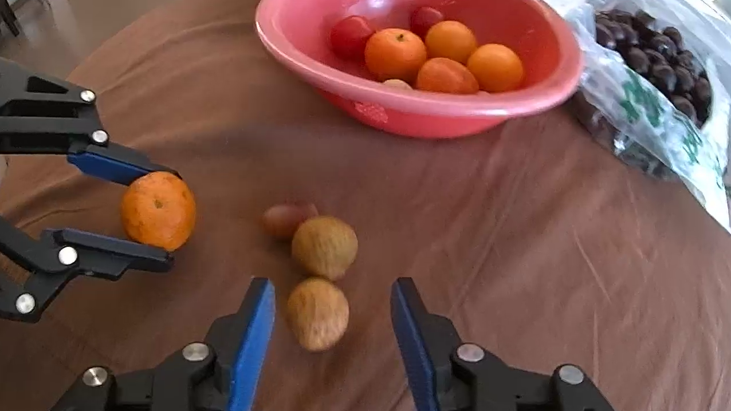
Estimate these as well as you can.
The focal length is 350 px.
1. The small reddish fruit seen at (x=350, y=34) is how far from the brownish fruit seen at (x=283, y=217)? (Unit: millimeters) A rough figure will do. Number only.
139
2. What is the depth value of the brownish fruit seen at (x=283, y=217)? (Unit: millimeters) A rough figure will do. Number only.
156
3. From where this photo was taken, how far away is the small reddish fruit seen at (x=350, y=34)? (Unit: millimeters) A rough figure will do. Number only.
219
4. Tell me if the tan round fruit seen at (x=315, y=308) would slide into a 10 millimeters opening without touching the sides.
No
